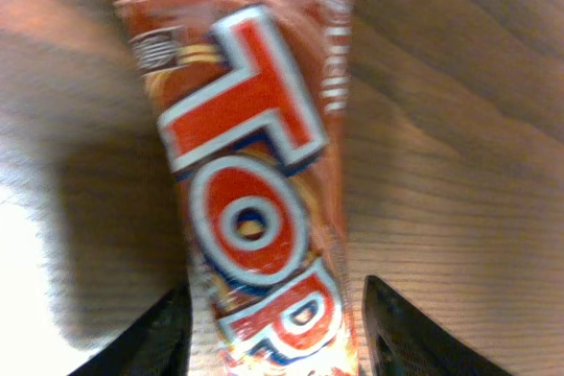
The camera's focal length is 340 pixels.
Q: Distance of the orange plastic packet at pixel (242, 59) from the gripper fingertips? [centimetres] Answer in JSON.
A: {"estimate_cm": 6.7}
